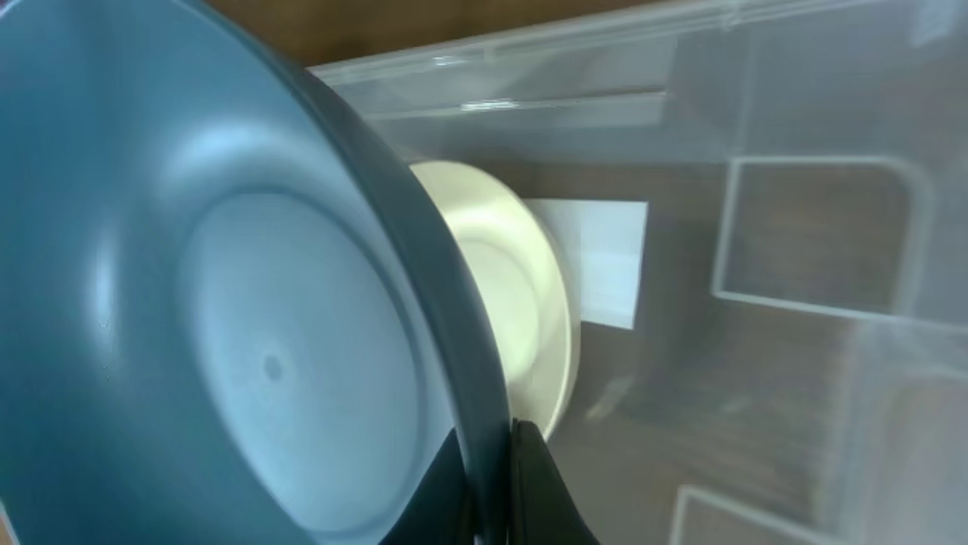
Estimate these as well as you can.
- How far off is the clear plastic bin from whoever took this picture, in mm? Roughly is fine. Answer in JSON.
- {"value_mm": 233}
